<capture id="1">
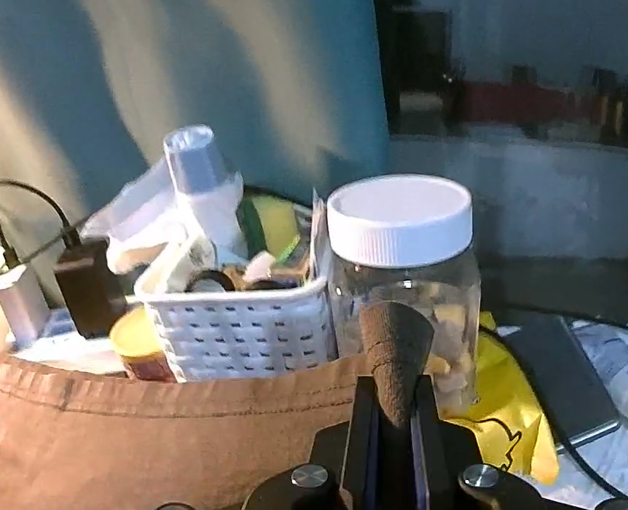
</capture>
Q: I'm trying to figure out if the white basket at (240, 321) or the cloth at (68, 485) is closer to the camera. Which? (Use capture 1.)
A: cloth
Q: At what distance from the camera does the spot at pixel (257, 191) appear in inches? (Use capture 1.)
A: 10.3
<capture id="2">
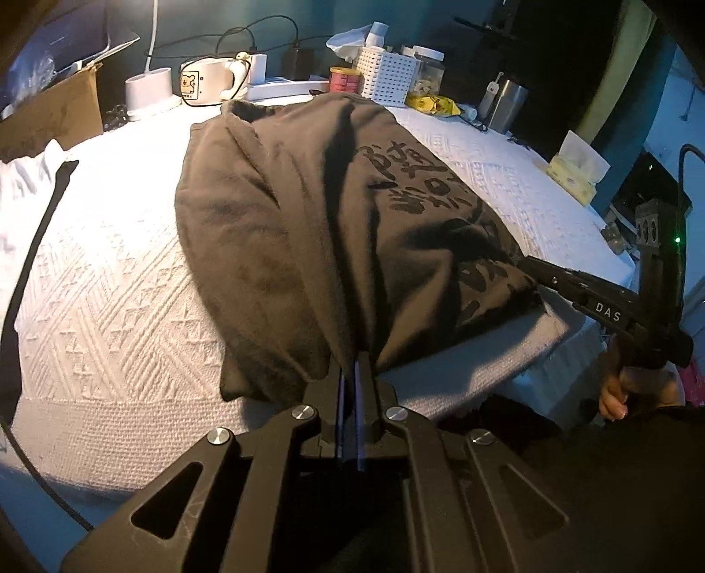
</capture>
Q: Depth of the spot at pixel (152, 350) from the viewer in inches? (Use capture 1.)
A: 10.3
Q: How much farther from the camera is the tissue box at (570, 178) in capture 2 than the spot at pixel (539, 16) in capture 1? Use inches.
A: 5.0
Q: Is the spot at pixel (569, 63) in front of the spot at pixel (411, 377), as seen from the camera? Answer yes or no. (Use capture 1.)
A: No.
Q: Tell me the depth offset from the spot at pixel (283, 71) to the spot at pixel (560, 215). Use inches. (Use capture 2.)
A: -2.1
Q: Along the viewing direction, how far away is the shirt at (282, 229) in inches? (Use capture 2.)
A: 6.1
